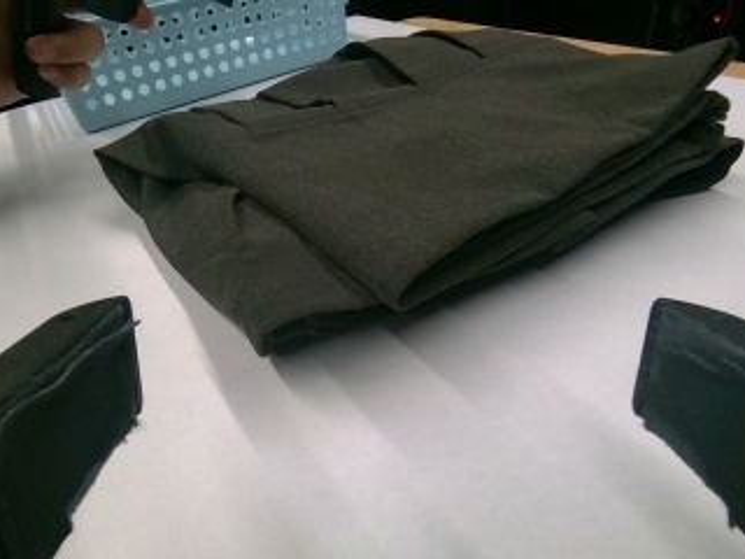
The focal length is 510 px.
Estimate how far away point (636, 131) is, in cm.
19.8
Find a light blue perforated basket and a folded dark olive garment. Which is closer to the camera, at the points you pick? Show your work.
Light blue perforated basket: pixel (222, 45), depth ≈ 44.3 cm
Folded dark olive garment: pixel (431, 164), depth ≈ 20.6 cm
Comparison: 20.6 < 44.3
Closer to the camera: folded dark olive garment
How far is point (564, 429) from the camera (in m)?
0.154
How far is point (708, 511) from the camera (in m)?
0.130
